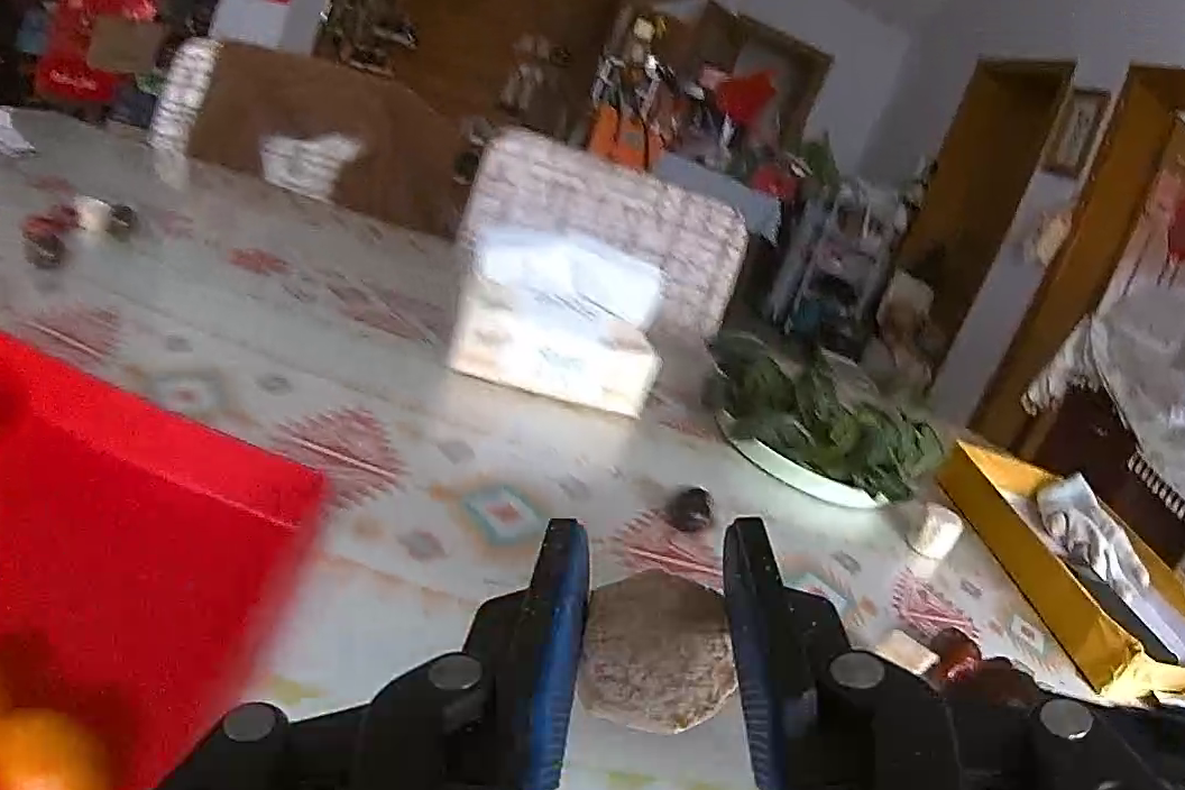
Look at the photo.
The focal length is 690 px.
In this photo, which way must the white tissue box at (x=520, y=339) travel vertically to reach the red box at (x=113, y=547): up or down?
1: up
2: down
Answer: 2
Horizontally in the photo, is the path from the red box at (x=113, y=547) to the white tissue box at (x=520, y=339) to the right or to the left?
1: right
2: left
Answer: 1
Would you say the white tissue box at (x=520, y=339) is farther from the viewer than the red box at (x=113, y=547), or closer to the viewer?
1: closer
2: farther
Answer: 2
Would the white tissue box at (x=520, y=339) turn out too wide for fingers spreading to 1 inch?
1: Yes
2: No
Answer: 1
